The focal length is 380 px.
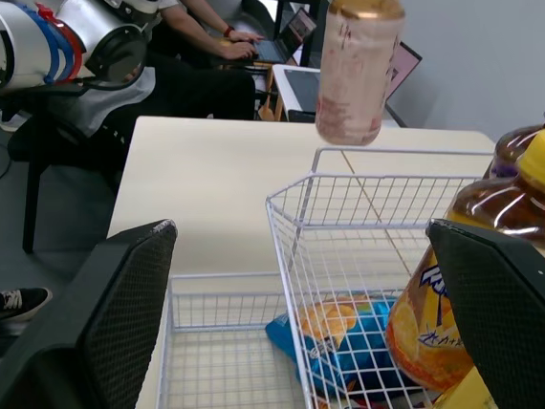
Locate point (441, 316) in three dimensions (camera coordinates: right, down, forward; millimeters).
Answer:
(88, 58, 193)

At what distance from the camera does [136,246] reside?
3.04 inches

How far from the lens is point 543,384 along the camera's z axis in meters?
0.06

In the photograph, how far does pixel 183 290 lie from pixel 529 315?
399 mm

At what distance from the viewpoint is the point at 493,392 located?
75 millimetres

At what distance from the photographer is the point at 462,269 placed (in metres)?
0.09

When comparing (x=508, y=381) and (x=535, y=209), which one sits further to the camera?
(x=535, y=209)

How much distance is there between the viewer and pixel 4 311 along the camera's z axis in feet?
3.63

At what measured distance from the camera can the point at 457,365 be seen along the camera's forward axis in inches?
7.82

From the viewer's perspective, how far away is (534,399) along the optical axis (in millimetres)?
64

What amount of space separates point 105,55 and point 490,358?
0.39 m

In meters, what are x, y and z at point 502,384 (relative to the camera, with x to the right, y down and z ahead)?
(0.045, 0.035, 0.072)

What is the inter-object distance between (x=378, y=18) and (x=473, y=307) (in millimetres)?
221

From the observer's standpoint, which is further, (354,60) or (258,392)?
(258,392)

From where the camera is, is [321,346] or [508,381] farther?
[321,346]

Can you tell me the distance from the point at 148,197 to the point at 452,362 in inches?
17.88

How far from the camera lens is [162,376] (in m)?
0.31

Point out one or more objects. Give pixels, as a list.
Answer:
- person (207, 32)
